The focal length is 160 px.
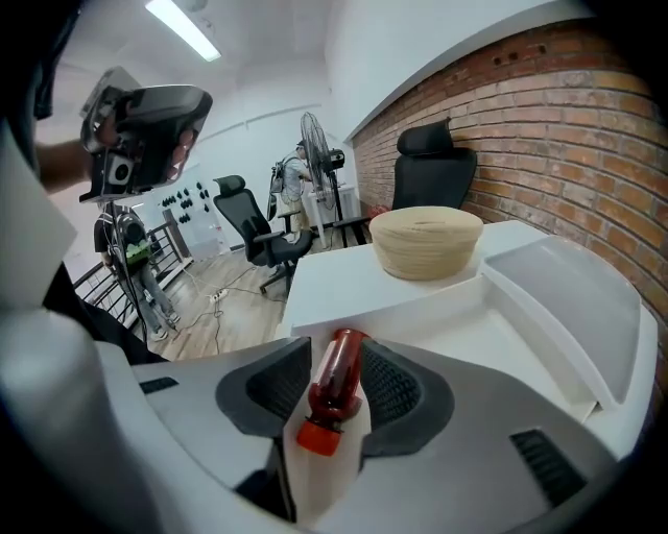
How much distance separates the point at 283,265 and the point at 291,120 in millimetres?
2368

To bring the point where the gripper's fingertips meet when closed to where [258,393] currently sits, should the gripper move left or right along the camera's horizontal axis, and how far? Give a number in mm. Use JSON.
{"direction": "left", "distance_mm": 29}

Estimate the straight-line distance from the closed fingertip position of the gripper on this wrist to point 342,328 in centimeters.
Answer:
5.3

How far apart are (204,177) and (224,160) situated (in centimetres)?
54.3

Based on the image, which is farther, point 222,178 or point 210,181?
point 210,181

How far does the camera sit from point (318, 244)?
2.39m

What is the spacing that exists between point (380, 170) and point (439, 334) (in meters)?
1.80

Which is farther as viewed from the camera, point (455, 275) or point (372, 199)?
point (372, 199)

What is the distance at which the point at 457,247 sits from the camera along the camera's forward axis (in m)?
0.22

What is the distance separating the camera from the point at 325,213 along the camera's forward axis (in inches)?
106.21

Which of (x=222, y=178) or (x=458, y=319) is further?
(x=222, y=178)

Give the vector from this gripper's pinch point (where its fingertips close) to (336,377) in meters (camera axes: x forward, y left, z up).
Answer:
(0.001, -0.008, -0.034)

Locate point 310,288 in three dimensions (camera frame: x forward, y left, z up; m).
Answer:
(0.299, 0.048, -0.046)

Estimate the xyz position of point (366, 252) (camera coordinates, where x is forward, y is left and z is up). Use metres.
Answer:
(0.381, -0.076, 0.028)

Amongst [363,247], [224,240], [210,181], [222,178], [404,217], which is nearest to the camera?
[404,217]

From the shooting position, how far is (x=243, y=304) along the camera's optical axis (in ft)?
4.90

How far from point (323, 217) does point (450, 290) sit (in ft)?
9.00

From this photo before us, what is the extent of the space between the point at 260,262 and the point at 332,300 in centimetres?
120.2

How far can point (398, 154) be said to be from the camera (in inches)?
43.82

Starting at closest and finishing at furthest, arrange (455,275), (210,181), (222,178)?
(455,275) → (222,178) → (210,181)

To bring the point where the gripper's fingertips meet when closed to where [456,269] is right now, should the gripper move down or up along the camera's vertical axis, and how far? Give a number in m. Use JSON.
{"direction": "up", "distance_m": 0.044}

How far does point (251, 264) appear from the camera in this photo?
227.0 cm

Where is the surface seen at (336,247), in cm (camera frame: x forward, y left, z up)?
(217.6, -1.3, 23.1)

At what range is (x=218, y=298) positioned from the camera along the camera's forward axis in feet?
5.26

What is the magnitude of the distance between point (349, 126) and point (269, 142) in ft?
4.48

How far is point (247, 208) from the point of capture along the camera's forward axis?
4.431ft

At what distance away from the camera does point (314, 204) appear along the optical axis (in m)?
2.02
